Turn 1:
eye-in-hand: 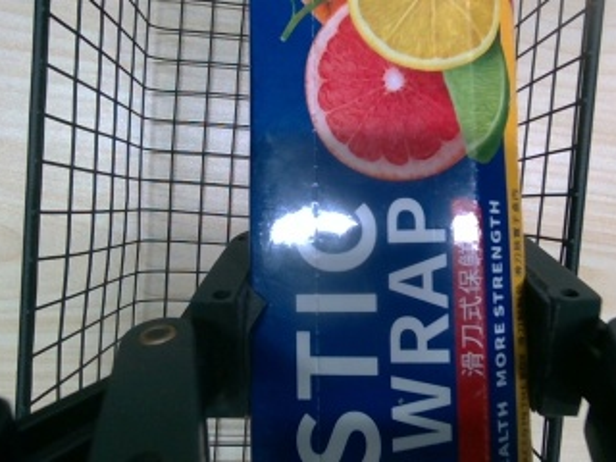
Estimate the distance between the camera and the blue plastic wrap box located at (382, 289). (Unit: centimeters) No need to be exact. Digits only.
6
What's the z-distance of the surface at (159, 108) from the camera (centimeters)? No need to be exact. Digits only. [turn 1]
18
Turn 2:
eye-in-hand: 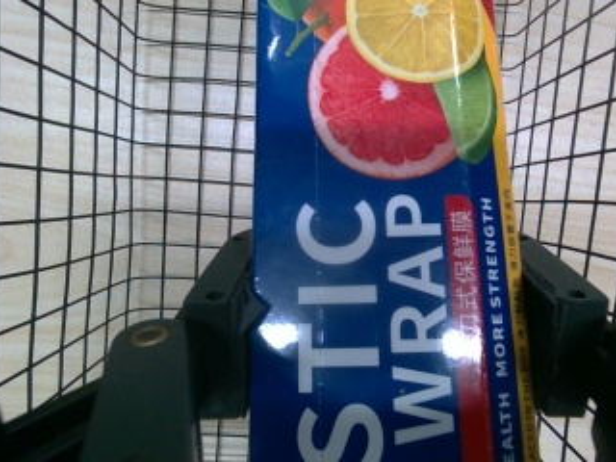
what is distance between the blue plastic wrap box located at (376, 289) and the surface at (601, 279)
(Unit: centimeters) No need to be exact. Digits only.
16
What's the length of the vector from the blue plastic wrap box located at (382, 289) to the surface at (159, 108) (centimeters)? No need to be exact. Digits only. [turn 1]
15
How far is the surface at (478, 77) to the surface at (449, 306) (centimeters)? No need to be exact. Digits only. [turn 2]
4
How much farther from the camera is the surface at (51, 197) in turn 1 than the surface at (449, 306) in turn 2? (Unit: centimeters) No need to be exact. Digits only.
12
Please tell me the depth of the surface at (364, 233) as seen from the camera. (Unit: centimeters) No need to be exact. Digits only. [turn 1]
6
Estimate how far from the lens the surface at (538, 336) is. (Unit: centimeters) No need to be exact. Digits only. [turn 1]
6
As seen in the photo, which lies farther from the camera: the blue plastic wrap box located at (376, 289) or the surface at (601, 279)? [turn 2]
surface at (601, 279)
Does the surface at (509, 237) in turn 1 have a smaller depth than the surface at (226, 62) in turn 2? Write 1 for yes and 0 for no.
1
